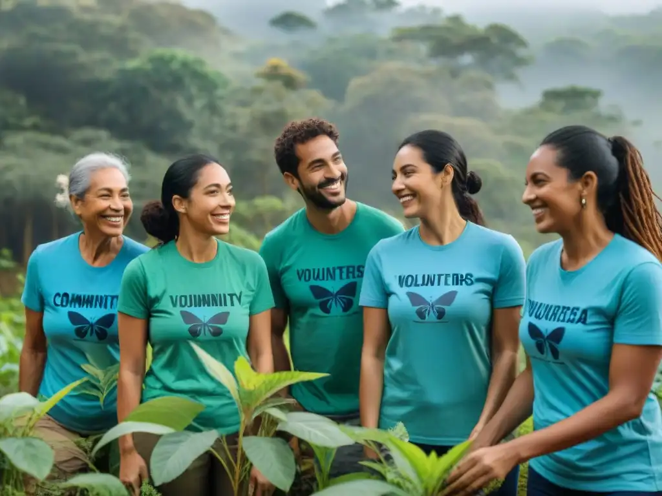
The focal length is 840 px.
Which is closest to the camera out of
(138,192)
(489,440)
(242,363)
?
(242,363)

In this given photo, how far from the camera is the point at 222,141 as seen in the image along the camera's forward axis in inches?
577

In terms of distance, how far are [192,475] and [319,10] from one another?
15.2 meters

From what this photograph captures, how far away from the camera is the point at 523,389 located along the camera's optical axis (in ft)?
7.64

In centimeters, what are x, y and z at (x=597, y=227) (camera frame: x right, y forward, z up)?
(66, 208, 5)

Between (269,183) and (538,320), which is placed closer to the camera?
(538,320)

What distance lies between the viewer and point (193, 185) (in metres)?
2.65

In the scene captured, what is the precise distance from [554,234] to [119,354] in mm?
12052

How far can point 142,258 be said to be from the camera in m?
2.64

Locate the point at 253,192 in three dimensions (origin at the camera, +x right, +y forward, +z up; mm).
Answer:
(-1335, 14414, 958)

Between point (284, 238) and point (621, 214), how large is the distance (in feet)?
3.99

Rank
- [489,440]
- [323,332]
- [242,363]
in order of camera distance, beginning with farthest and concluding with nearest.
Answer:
[323,332] > [489,440] > [242,363]

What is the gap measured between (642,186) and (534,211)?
271 millimetres

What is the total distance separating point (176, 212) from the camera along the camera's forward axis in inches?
108

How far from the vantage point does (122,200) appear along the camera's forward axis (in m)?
2.98

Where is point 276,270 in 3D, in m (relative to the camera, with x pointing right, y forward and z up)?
(-0.19, 2.93, -0.08)

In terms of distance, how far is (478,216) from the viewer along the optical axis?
105 inches

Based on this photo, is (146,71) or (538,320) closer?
(538,320)

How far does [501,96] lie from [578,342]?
15.5 m

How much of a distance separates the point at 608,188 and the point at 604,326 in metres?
0.35

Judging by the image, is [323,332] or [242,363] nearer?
[242,363]

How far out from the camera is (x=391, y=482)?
72.4 inches

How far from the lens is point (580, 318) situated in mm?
2018
